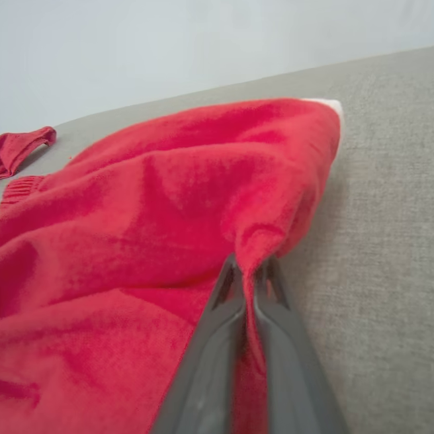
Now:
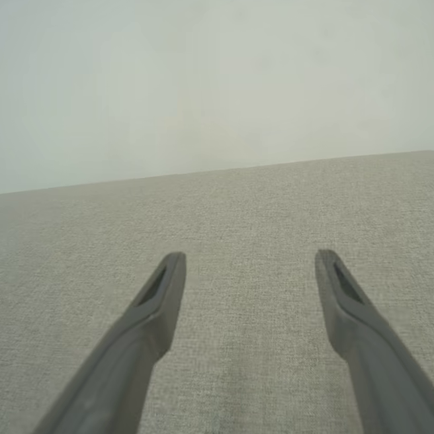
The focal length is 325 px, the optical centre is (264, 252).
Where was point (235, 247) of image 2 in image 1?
out of view
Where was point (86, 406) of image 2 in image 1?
on the gripper
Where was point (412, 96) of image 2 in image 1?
out of view
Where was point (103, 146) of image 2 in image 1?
[201, 43]
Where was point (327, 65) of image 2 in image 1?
out of view
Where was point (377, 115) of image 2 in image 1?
out of view
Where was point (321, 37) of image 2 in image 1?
out of view
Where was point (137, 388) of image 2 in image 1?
on the gripper
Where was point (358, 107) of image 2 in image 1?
out of view
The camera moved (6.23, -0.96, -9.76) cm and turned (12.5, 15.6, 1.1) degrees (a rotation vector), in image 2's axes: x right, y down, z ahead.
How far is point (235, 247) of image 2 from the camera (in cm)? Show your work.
Match in image 1: out of view, so can't triangulate
Depth by eye ≈ 26.1 cm
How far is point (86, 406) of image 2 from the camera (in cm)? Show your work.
Match in image 1: it moves with the camera, so can't triangulate
Depth by eye ≈ 6.2 cm
